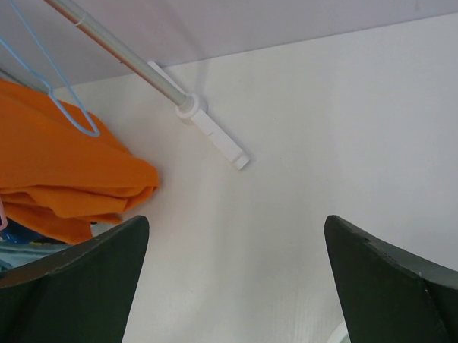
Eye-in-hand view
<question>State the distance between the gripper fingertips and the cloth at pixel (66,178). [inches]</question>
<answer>approx. 12.7 inches</answer>
